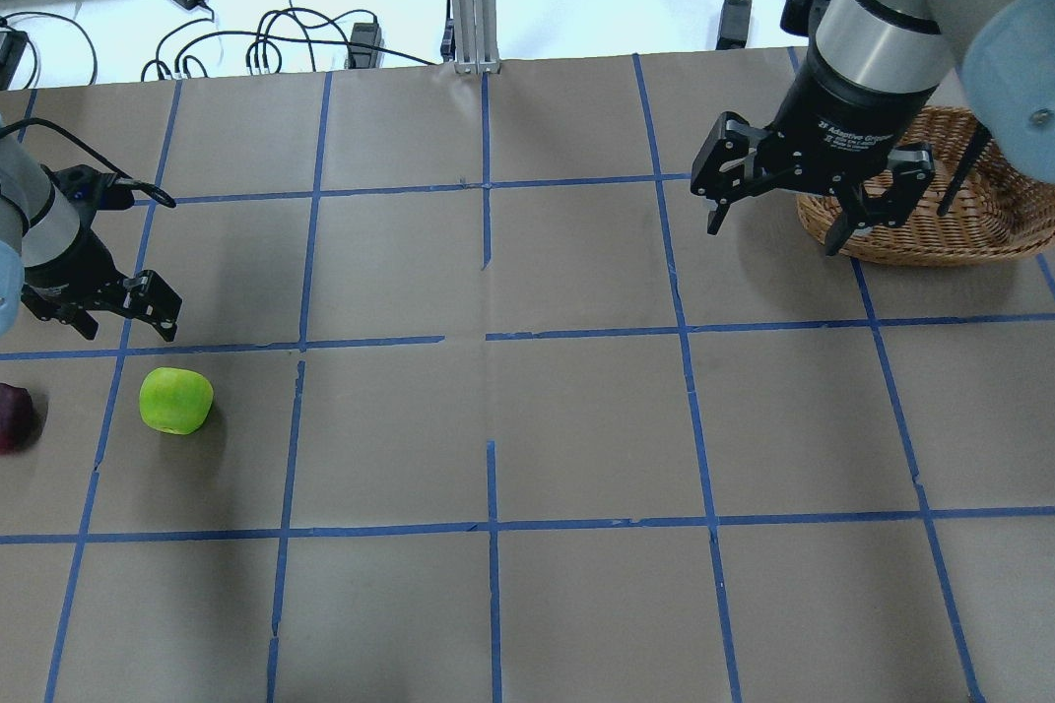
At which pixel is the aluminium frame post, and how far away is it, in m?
(475, 16), 0.971 m
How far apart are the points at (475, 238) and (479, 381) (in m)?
0.209
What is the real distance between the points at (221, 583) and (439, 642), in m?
0.255
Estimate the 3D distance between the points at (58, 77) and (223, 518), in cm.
91.6
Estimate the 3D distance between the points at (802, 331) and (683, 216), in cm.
21.7
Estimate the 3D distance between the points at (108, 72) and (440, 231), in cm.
73.9
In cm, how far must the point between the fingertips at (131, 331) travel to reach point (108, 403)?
16.3
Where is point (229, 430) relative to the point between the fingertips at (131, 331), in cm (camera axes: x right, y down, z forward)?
7.6, 12.1, 9.1
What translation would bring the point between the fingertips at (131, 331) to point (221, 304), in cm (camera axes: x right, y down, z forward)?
3.7, -4.0, 16.9
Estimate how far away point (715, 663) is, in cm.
71.5
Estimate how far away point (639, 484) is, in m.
0.796
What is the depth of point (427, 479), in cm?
81.0
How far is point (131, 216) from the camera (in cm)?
99.2
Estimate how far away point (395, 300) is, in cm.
91.2
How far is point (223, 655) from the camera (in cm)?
74.3
